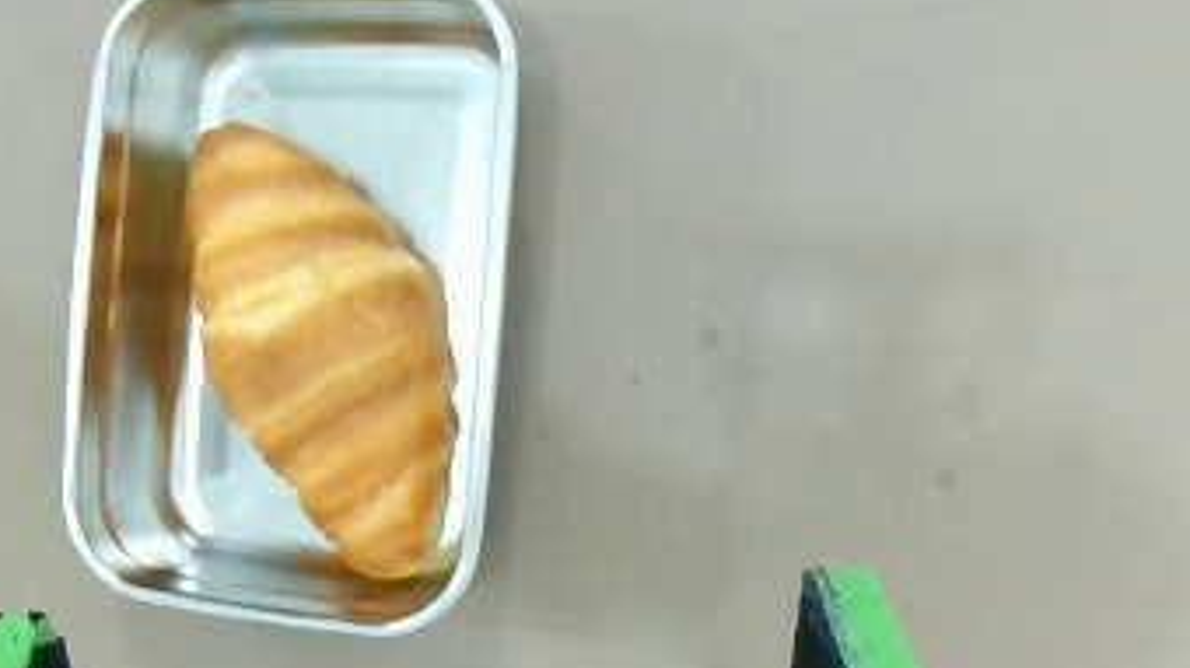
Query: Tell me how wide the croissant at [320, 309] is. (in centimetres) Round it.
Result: 7cm
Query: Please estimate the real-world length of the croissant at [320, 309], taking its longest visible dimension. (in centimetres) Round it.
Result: Looks like 13cm.
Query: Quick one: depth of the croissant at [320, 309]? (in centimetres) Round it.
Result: Somewhere near 35cm.
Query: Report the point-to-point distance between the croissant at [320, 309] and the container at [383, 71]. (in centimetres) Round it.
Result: Somewhere around 9cm.
